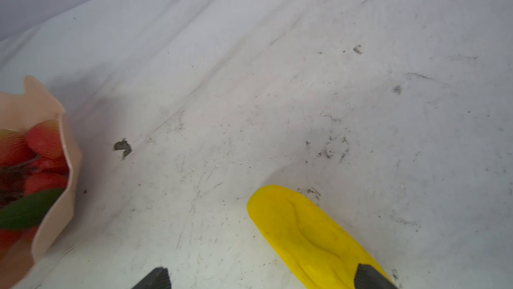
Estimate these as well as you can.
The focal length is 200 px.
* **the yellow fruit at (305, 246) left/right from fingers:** Right 3cm
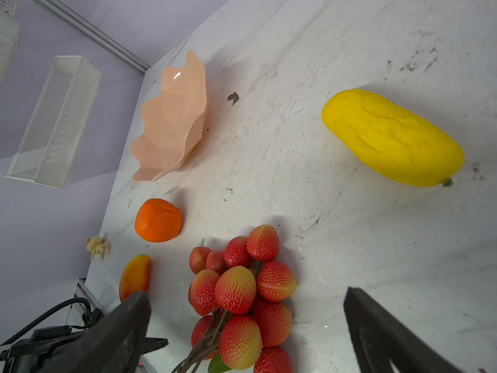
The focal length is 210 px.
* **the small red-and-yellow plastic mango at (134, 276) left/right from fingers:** Left 19cm
